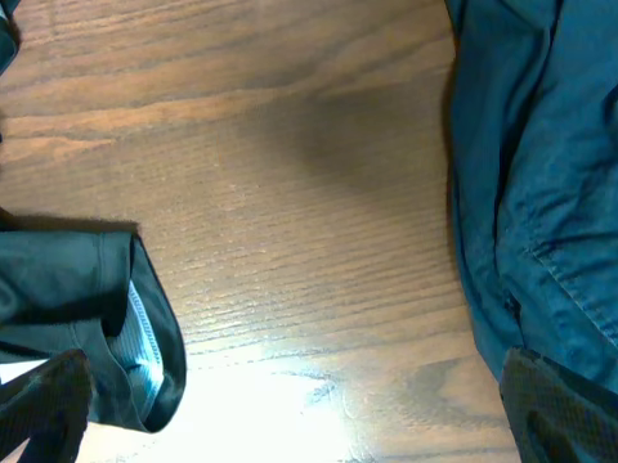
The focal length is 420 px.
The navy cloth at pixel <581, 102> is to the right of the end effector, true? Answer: Yes.
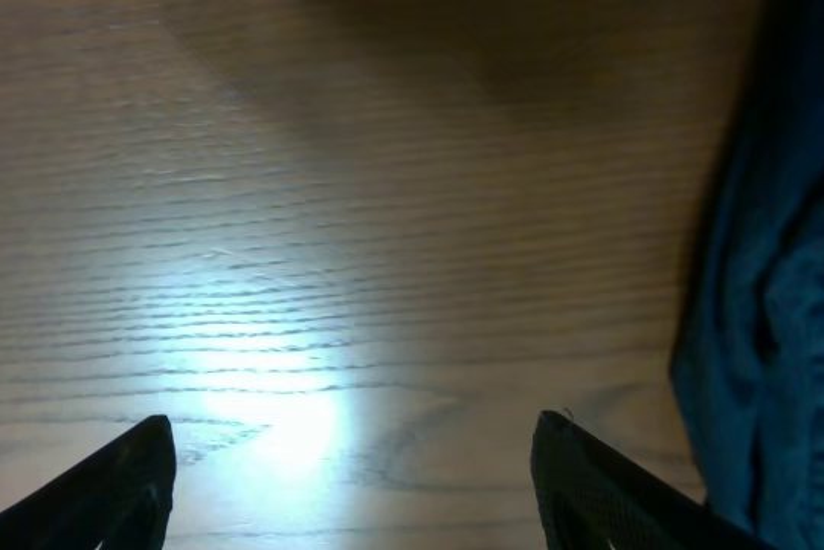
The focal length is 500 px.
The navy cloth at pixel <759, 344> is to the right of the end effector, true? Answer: Yes.
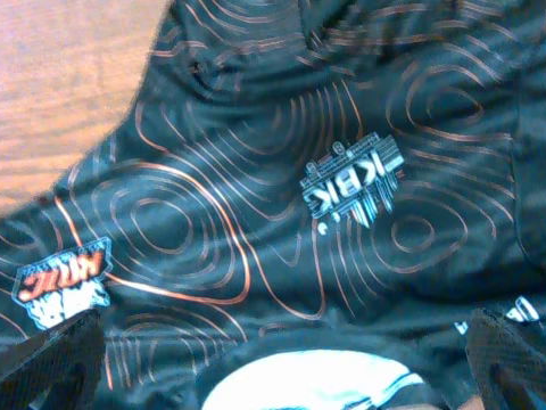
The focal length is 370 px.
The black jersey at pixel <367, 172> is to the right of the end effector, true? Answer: Yes.
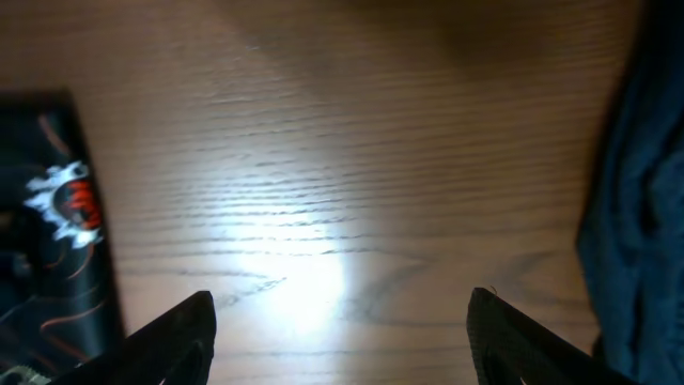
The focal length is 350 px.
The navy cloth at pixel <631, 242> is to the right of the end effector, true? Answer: Yes.
